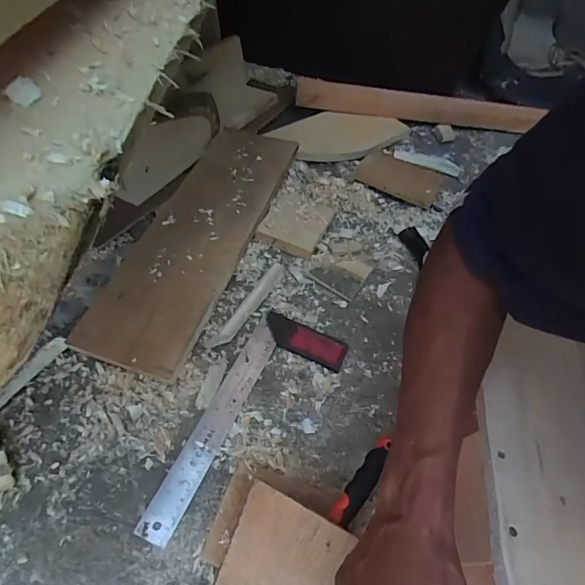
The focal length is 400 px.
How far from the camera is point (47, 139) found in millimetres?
196

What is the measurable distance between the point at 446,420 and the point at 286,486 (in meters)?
0.224

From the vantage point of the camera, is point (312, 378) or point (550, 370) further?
point (312, 378)

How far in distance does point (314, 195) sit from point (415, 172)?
22.2cm

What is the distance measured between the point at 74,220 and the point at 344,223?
0.560m

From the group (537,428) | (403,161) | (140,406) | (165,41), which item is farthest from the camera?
(403,161)

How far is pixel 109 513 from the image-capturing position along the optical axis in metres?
0.424

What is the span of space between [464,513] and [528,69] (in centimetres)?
111.6

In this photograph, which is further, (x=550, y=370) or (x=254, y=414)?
(x=254, y=414)

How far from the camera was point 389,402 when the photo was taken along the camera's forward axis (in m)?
0.521

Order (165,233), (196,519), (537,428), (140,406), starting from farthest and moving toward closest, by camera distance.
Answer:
(165,233) → (140,406) → (196,519) → (537,428)

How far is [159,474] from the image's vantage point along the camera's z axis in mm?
451

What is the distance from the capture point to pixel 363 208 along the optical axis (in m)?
0.724

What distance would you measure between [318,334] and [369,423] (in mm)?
136

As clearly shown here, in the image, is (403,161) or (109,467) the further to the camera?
(403,161)

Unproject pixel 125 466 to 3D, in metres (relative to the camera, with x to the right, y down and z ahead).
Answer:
(-0.188, 0.196, 0.453)

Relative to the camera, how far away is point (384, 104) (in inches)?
34.52

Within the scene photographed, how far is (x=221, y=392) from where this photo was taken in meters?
0.502

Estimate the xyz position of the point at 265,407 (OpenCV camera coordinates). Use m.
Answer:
(-0.034, 0.144, 0.506)

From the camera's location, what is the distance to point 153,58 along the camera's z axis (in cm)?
23.9

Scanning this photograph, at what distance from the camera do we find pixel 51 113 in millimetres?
205

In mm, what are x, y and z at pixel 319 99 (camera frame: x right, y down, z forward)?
(56, -400, 834)

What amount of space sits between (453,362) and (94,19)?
325 millimetres
